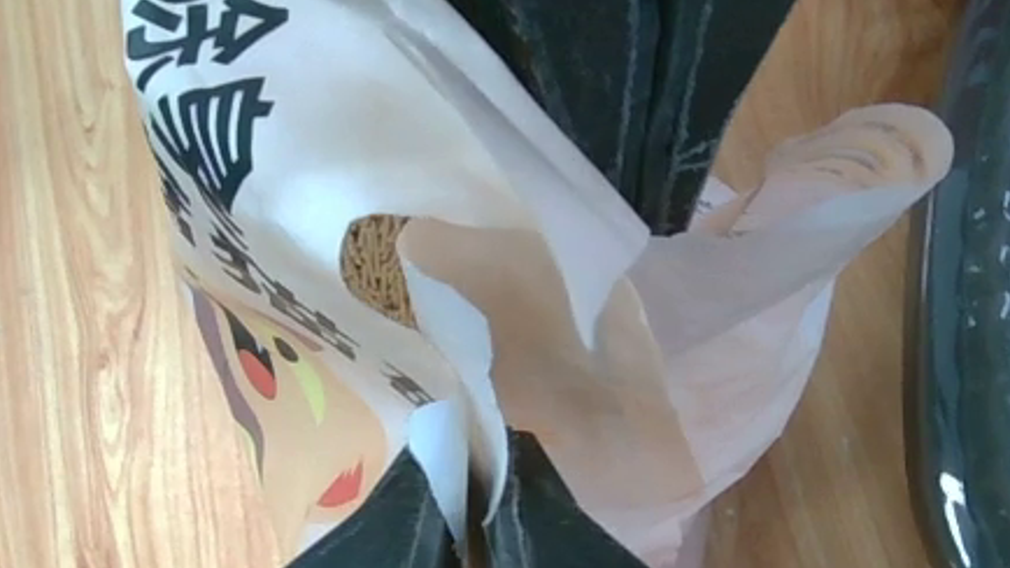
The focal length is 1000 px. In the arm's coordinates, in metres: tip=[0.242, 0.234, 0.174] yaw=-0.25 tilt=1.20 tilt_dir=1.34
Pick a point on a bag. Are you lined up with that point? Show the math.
Bag: at (347, 133)
Going straight down, the gripper lands at: (478, 566)
Error right in the image ≈ -0.006 m
Error up in the image ≈ 0.026 m
Image right, in the arm's axes = (cos(yaw), sin(yaw)) = (cos(-0.25), sin(-0.25)) = (0.969, -0.247)
Image up, in the arm's axes = (-sin(yaw), cos(yaw)) = (0.247, 0.969)
Move = error right × image right + error up × image up = -0.006 × (0.969, -0.247) + 0.026 × (0.247, 0.969) = (0.001, 0.027) m
Goal = tip + move = (0.242, 0.234) + (0.001, 0.027) = (0.243, 0.261) m
Length of the move = √(0.001² + 0.027²) = 0.027 m
Lined up (within 0.02 m)? 0.027 ≥ 0.02, so no
